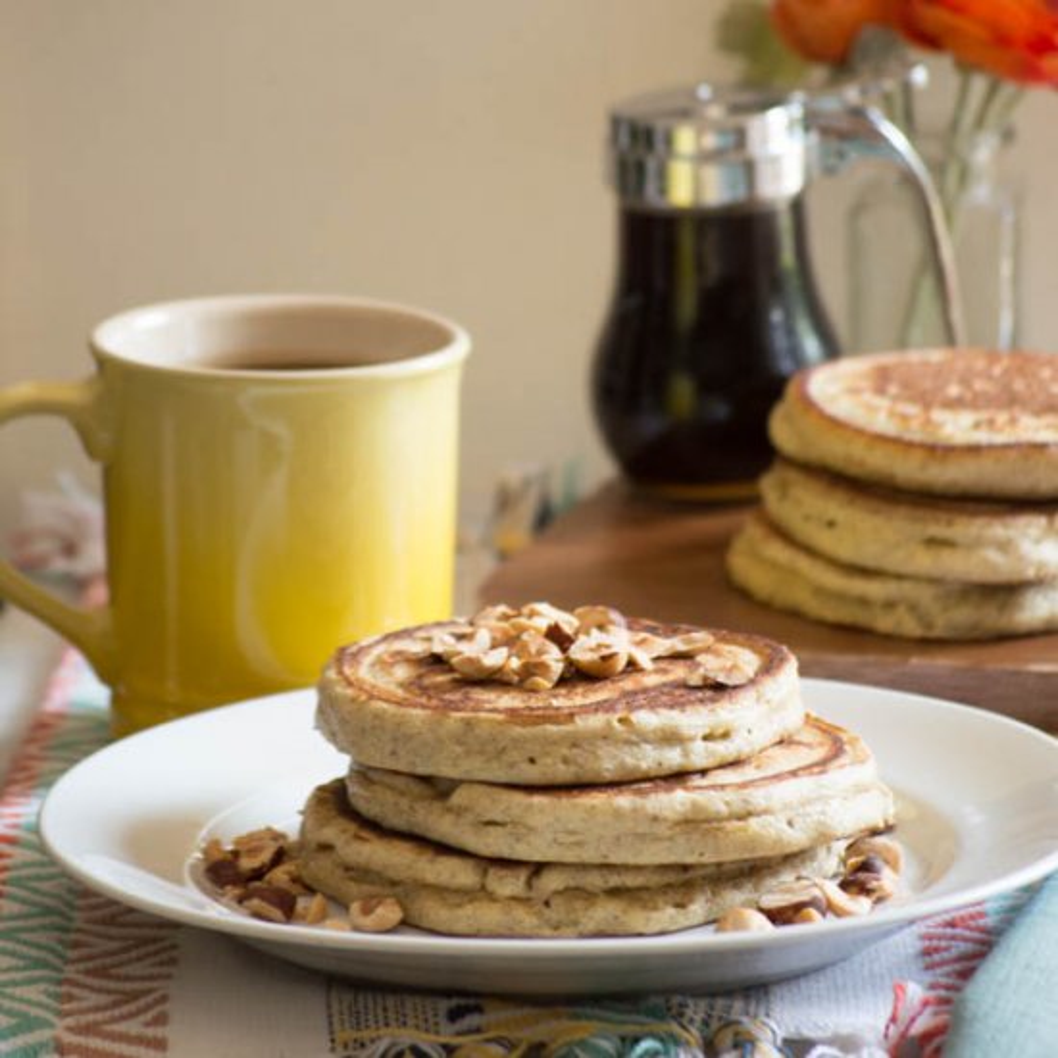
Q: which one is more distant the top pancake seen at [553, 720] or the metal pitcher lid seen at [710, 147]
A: The metal pitcher lid.
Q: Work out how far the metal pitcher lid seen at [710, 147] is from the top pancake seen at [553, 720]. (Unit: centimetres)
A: About 36.3 centimetres.
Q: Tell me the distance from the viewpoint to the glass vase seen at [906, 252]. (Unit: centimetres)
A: About 110.2 centimetres.
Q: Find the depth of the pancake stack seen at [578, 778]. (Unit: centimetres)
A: About 67.5 centimetres.
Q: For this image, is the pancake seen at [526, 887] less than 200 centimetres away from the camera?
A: Yes.
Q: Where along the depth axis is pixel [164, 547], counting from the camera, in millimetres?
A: About 838 millimetres.
